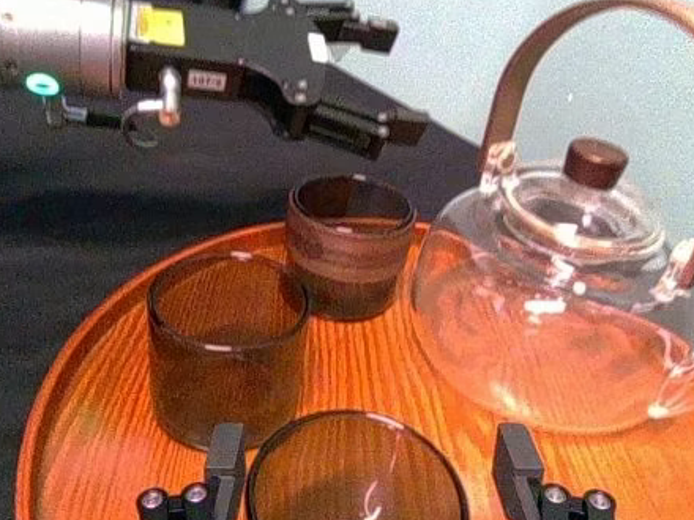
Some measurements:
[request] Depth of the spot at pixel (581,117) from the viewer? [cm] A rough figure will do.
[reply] 52cm
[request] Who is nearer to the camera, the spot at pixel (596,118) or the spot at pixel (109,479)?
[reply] The spot at pixel (109,479)
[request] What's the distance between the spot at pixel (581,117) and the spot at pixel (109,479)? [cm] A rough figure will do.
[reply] 45cm
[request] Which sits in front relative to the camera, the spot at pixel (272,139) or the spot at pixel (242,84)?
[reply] The spot at pixel (242,84)
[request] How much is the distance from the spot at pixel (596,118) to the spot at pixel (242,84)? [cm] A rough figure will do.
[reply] 33cm
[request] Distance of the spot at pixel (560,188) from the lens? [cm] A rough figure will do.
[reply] 29cm
